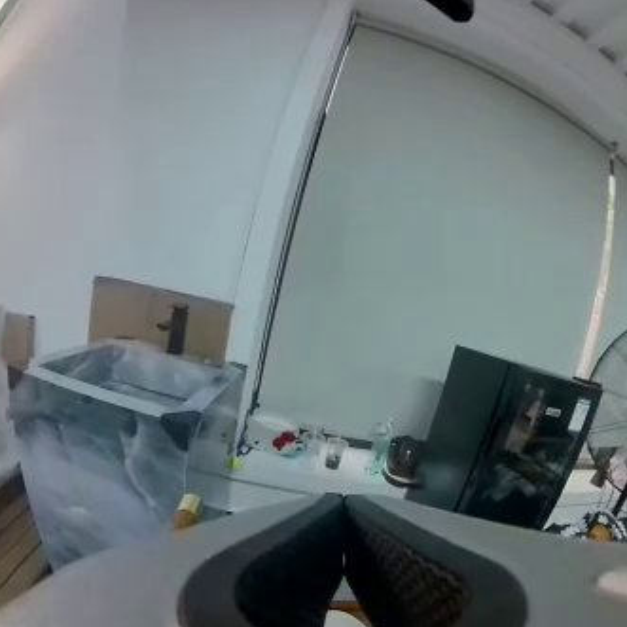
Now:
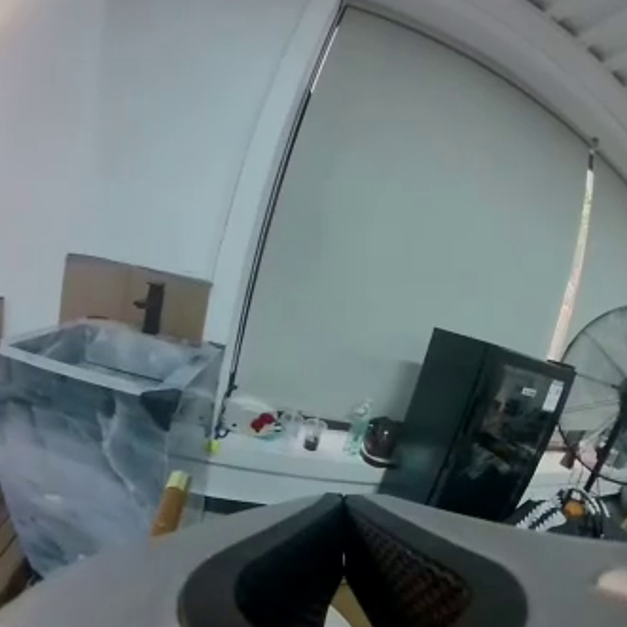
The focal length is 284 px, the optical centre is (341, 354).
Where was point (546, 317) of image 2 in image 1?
[575, 328]
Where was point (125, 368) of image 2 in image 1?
[151, 387]
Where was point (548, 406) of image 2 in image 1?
[574, 425]
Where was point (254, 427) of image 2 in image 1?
[276, 445]
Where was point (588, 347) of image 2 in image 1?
[617, 361]
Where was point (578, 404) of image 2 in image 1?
[607, 422]
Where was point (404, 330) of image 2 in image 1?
[426, 348]
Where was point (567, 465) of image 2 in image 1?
[597, 483]
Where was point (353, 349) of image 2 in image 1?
[375, 367]
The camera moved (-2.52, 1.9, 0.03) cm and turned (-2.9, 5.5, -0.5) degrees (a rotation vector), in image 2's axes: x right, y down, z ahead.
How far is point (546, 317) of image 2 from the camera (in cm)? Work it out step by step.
Same point in image 1: (575, 328)
Lens distortion: too large to triangulate
Estimated depth ≈ 151.4 cm
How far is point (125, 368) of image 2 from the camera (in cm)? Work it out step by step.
Same point in image 1: (151, 387)
Lens distortion: too large to triangulate
Estimated depth ≈ 81.2 cm
